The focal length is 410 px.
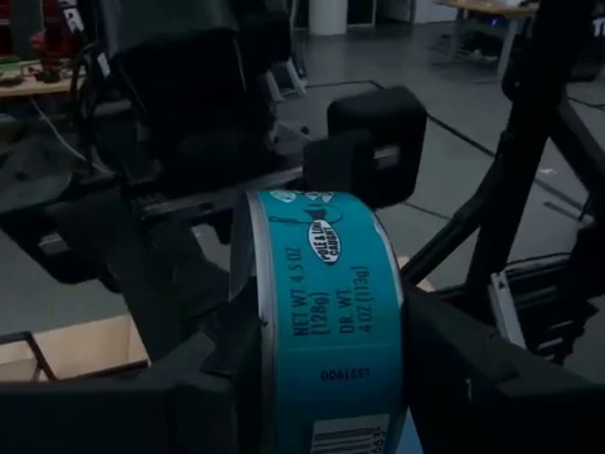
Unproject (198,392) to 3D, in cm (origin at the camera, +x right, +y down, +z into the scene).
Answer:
(-1.2, 1.9, 4.6)

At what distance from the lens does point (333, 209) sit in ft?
0.335

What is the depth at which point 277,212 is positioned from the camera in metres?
0.098

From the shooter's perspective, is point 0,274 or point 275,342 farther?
point 0,274

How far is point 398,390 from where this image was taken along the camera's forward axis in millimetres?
86

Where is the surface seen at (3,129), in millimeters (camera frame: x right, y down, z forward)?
(-2633, -859, 3550)

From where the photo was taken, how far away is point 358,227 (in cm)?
9.8

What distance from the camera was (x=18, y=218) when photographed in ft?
0.534

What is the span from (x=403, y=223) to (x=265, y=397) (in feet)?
7.961

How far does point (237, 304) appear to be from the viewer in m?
0.089

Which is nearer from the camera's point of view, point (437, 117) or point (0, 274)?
point (0, 274)

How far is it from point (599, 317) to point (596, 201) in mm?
1466

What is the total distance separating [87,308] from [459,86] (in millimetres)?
4312

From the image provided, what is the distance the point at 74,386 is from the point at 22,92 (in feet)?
8.193

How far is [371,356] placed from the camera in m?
0.085

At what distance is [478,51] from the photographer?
5.108 meters

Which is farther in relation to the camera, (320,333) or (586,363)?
(586,363)

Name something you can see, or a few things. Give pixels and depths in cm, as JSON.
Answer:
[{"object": "teal tin", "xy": [329, 290], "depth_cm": 8.7}]
